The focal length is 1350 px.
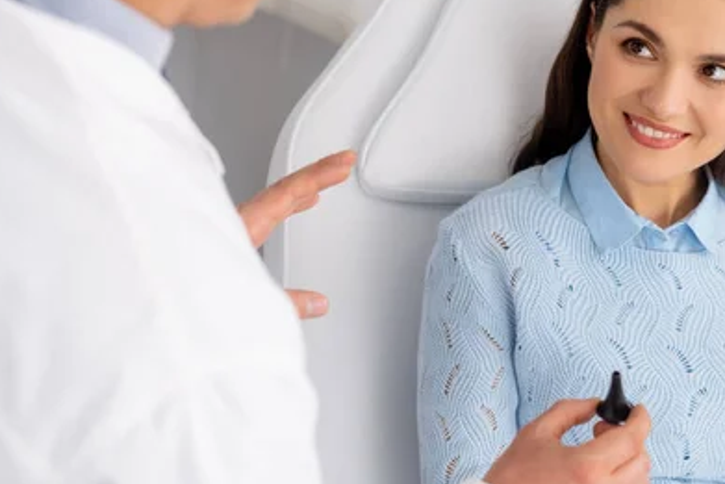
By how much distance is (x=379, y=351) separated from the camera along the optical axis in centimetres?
135

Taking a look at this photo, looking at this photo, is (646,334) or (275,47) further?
(275,47)

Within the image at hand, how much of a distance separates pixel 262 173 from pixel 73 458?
176cm

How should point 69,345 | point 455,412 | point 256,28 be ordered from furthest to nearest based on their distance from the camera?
point 256,28 > point 455,412 > point 69,345

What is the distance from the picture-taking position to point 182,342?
64 cm

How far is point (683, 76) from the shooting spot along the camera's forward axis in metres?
1.22

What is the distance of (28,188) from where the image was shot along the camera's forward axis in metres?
0.63

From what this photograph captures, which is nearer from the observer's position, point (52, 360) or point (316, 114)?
point (52, 360)

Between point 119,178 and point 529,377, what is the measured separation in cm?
70

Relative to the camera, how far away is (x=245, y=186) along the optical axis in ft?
7.95

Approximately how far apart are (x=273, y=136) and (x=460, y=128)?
96cm

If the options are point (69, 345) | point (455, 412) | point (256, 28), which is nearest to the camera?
point (69, 345)

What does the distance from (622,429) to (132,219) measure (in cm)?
48

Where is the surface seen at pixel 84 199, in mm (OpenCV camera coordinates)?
(-130, -20, 638)

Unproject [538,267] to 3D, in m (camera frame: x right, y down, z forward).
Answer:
(0.17, 0.02, 1.27)

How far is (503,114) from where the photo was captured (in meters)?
1.42

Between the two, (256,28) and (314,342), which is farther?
(256,28)

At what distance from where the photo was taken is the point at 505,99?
4.68 ft

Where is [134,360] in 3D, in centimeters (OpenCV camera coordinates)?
(-11, 5, 63)

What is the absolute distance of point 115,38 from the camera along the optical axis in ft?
2.32

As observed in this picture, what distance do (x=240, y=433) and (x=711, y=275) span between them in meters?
0.76

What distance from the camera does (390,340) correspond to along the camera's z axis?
136 centimetres

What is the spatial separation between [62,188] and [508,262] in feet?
2.26
